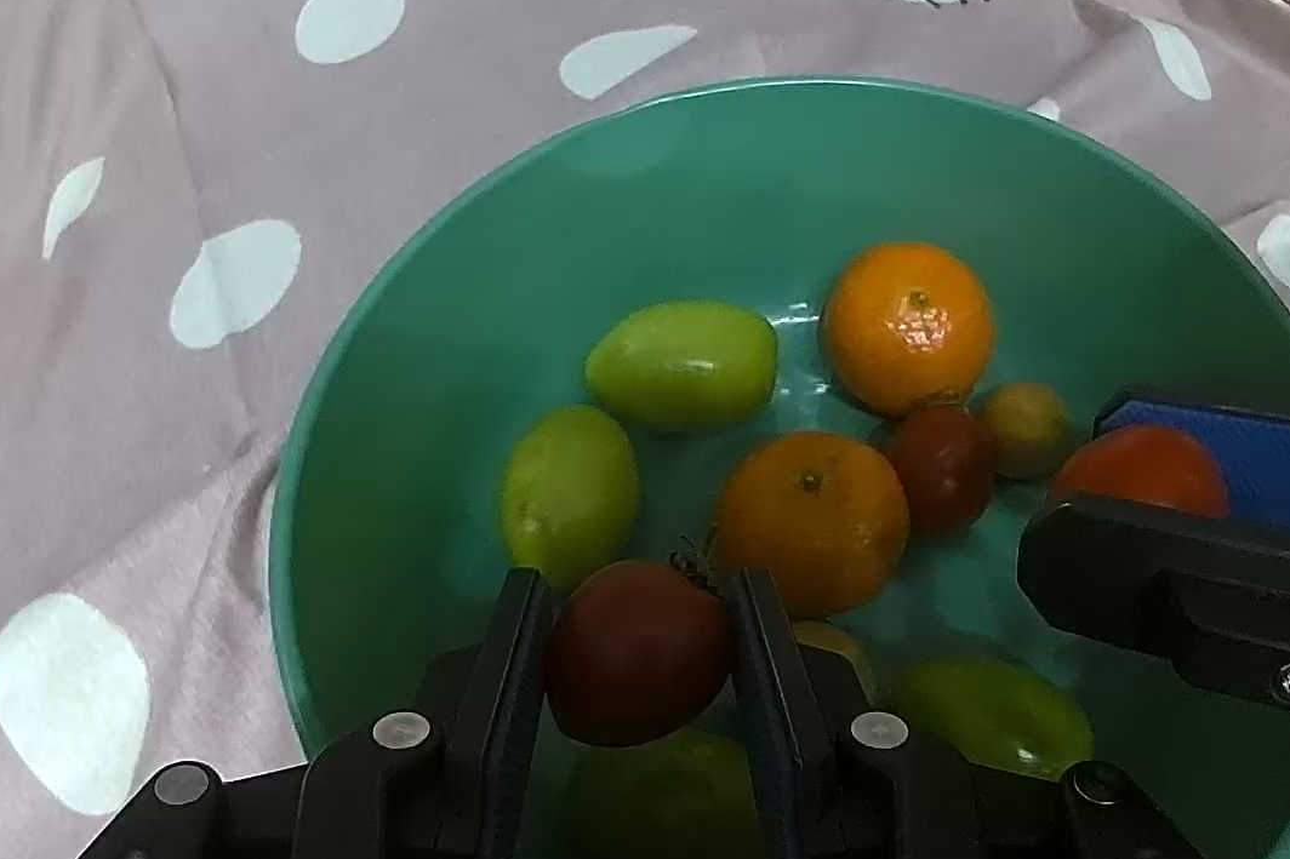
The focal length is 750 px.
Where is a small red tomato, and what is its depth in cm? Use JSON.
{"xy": [638, 648], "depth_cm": 10.3}
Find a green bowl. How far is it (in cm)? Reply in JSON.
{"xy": [746, 194], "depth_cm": 19.3}
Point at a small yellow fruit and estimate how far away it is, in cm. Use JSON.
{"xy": [1028, 418], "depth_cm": 17.3}
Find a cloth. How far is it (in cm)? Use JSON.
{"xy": [18, 293], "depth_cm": 30.8}
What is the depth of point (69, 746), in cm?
16.1
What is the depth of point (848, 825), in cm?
6.8
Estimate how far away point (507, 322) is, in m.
0.181
